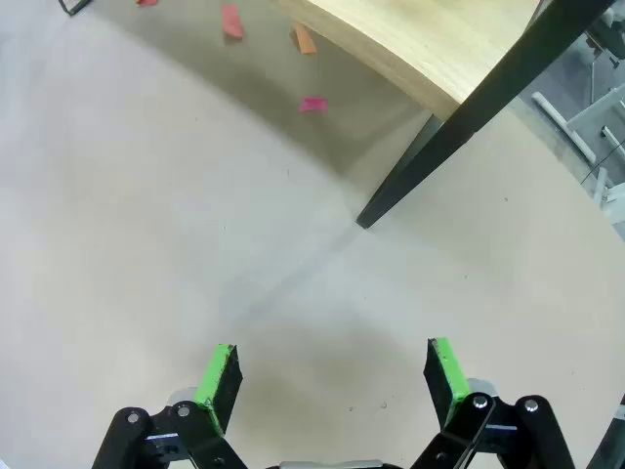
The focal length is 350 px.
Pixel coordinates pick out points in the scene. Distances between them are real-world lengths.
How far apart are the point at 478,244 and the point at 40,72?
1.524 feet

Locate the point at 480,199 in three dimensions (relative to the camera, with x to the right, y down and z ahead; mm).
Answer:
(151, -37, 287)

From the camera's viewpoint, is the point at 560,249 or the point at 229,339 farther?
the point at 560,249

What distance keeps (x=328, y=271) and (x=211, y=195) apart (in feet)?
0.35

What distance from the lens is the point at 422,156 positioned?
5.83 inches

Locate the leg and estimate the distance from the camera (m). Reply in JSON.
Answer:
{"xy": [459, 128], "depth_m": 0.117}

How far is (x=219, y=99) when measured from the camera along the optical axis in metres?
0.28

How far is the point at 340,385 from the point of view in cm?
24.8

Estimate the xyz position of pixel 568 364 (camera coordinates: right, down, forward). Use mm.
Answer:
(260, 124, 273)

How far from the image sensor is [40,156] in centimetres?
24.9

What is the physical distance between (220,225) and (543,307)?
0.974 feet

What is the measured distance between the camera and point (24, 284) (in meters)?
0.23

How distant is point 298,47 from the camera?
293 millimetres

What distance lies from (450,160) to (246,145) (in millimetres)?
176

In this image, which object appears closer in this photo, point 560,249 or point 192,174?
point 192,174

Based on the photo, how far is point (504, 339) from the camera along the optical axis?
0.27 metres

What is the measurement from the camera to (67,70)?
26.5 cm
